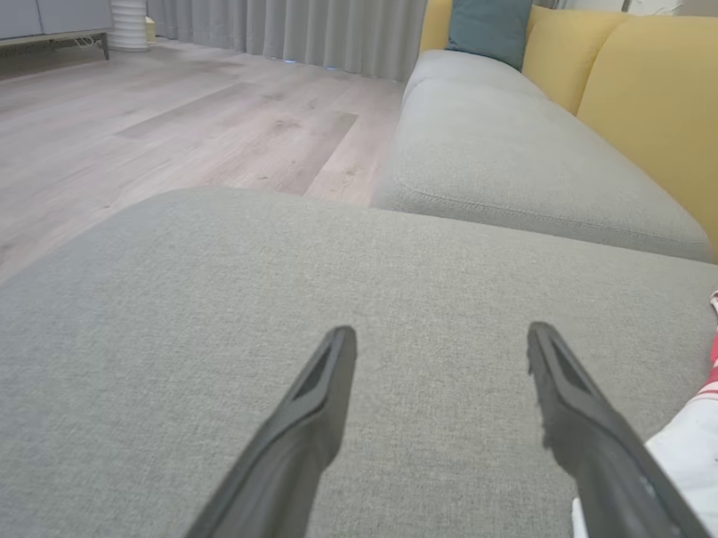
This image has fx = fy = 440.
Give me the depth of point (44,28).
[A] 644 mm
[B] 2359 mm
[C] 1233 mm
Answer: B
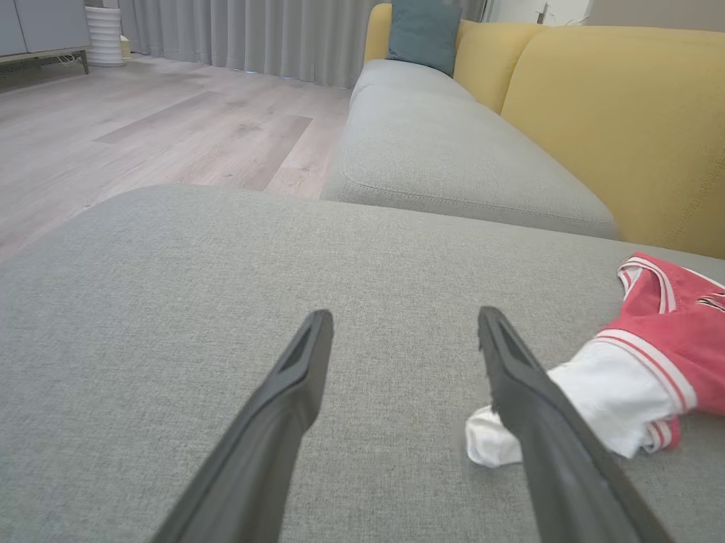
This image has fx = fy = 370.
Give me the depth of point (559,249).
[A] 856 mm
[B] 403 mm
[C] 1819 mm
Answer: B
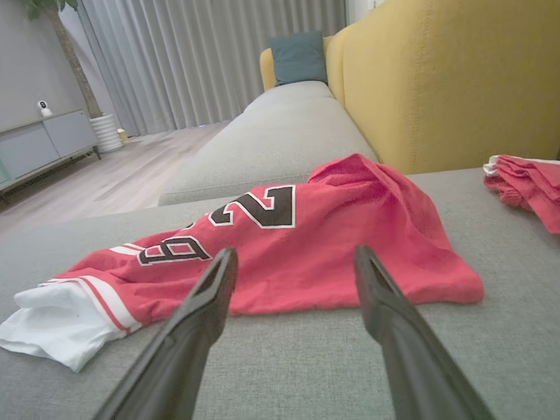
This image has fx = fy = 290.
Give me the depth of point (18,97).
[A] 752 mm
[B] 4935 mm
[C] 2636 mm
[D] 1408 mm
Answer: C
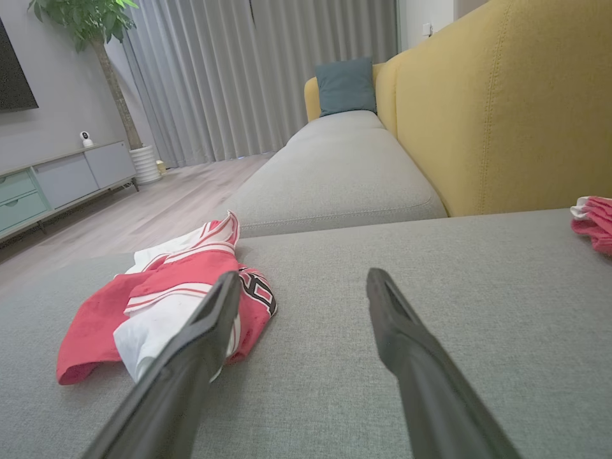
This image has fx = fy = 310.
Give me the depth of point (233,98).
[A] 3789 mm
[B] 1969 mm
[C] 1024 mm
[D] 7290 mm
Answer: A
